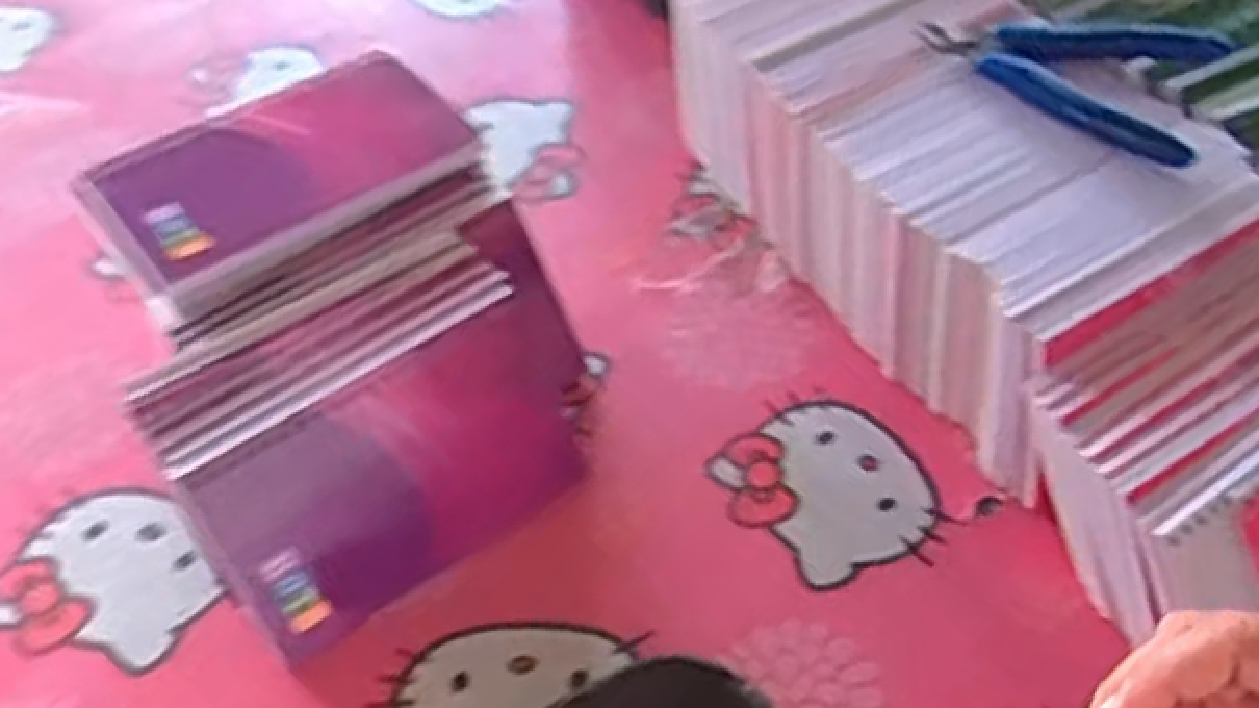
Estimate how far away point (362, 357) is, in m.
0.436
